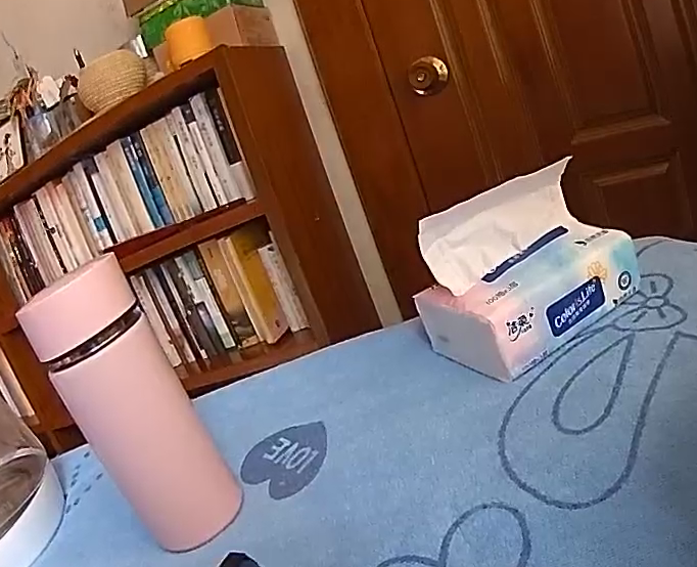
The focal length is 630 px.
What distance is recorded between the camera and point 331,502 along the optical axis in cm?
31.8

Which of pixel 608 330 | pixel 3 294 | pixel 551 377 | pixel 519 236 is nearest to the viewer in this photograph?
pixel 551 377

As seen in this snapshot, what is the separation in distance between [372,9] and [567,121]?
0.42 m

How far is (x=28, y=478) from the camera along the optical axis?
41.3cm

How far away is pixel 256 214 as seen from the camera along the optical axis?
1049 mm

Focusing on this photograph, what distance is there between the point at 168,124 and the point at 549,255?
0.92 m

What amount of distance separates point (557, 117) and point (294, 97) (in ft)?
1.59

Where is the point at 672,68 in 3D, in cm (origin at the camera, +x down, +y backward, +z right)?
(-41.1, -98.0, 55.3)

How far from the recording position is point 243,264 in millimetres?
1112

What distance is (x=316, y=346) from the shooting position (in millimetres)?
1104

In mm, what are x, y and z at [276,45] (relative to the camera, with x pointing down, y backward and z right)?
(-448, -1133, -153)

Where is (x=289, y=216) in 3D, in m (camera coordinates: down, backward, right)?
(-0.113, -1.056, -0.101)

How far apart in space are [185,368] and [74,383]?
3.315ft

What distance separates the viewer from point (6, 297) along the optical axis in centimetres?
137.3

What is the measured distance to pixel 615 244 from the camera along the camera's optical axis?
38.4 centimetres

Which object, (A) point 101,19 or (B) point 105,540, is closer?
(B) point 105,540

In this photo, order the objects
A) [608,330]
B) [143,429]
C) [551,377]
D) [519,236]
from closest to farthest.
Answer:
[143,429] → [551,377] → [608,330] → [519,236]

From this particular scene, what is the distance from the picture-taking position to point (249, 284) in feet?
3.66

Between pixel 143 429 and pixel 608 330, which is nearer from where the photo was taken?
pixel 143 429

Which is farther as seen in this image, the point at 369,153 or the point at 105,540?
the point at 369,153

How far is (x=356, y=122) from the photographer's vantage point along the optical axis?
119.0cm

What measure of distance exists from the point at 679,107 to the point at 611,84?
0.430 feet

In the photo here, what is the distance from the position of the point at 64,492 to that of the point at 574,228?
44.8 cm
